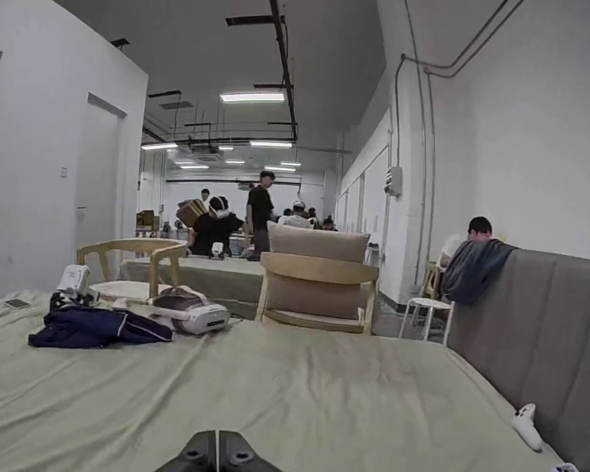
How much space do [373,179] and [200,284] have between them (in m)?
4.359

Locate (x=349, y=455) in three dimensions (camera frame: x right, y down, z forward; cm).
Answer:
(10.3, 32.3, 37.8)

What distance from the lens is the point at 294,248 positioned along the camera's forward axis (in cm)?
123.3

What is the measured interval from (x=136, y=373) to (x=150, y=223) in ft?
21.825

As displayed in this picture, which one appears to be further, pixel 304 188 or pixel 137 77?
pixel 304 188

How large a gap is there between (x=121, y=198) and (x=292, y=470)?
383.4 cm

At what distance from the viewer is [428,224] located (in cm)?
361.9

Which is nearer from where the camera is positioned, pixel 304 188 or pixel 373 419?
pixel 373 419

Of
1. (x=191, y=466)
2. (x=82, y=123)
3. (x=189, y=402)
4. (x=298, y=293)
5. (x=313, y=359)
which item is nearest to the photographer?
(x=191, y=466)

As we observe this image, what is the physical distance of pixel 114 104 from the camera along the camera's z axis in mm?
3046

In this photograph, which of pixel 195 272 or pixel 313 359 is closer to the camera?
pixel 313 359

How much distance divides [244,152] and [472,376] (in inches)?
306.62

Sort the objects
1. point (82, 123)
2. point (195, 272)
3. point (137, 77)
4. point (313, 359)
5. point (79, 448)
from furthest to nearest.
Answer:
point (137, 77), point (82, 123), point (195, 272), point (313, 359), point (79, 448)

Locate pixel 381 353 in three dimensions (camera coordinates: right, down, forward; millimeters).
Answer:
(279, 343, 868)

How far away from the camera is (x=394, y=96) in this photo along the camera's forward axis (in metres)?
4.314

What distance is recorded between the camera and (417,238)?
3.651 m

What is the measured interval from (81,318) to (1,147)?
2094 mm

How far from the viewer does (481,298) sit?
841 millimetres

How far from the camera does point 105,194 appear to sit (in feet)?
10.173

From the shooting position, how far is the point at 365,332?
1304mm

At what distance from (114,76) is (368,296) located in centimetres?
366.8

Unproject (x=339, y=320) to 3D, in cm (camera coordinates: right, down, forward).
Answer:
(20.3, 36.0, 129.7)

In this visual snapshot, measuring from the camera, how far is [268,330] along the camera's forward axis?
0.951 m
